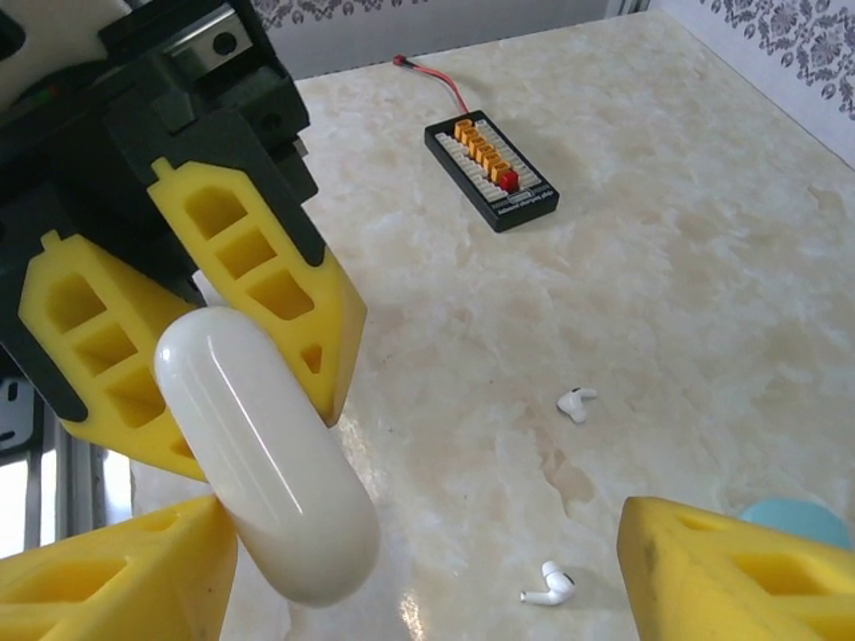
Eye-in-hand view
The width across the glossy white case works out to 0.02 m.
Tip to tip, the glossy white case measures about 0.06 m.
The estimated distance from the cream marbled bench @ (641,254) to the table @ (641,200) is 0.07 m.
